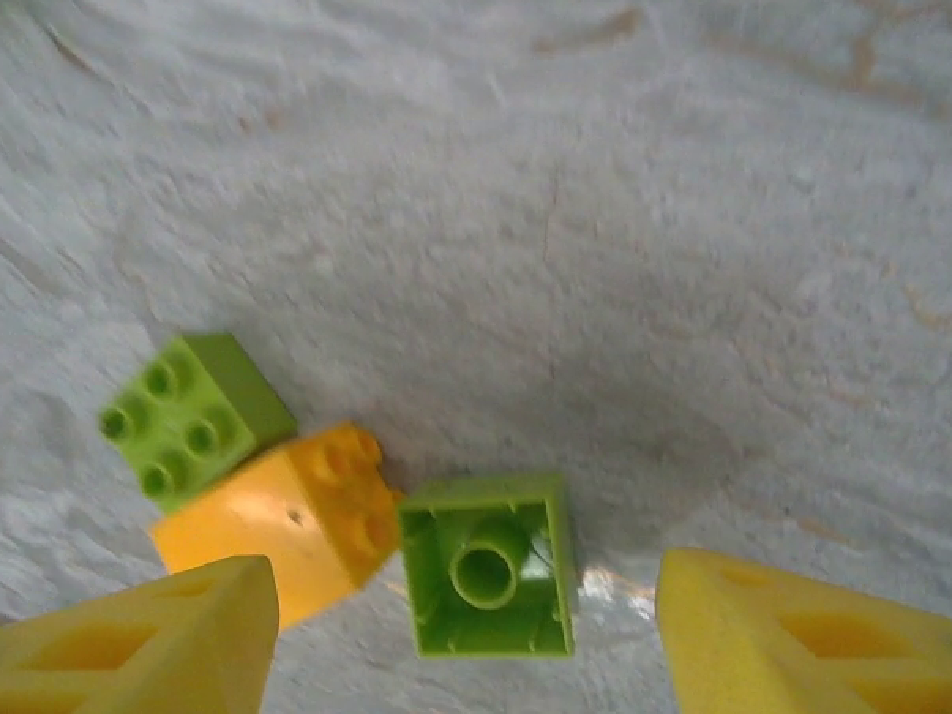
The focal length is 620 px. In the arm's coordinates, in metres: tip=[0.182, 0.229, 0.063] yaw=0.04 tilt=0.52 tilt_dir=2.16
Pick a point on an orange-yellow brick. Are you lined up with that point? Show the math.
Orange-yellow brick: at (308, 506)
Going straight down, the gripper lands at: (508, 527)
Gap right in the picture ~ -0.036 m
Gap up in the picture ~ 0.005 m
Picture right, in the arm's axes = (cos(yaw), sin(yaw)) = (cos(0.04), sin(0.04)) = (0.999, 0.040)
Picture up, in the arm's axes = (-sin(yaw), cos(yaw)) = (-0.040, 0.999)
Move = gap right * picture right + gap up * picture up = -0.036 * (0.999, 0.040) + 0.005 * (-0.040, 0.999) = (-0.036, 0.004) m
New position = tip + move = (0.182, 0.229) + (-0.036, 0.004) = (0.146, 0.233) m
Distance to move = sqrt((-0.036)**2 + 0.004**2) = 0.036 m
Lined up (within 0.02 m)? 0.036 >= 0.02, so no
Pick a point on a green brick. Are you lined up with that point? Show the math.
Green brick: at (199, 409)
Going straight down, the gripper lands at: (508, 527)
Gap right in the picture ~ -0.069 m
Gap up in the picture ~ 0.023 m
Picture right, in the arm's axes = (cos(yaw), sin(yaw)) = (cos(0.04), sin(0.04)) = (0.999, 0.040)
Picture up, in the arm's axes = (-sin(yaw), cos(yaw)) = (-0.040, 0.999)
Move = gap right * picture right + gap up * picture up = -0.069 * (0.999, 0.040) + 0.023 * (-0.040, 0.999) = (-0.070, 0.020) m
New position = tip + move = (0.182, 0.229) + (-0.070, 0.020) = (0.112, 0.249) m
Distance to move = sqrt((-0.070)**2 + 0.020**2) = 0.073 m
Lined up (within 0.02 m)? 0.073 >= 0.02, so no
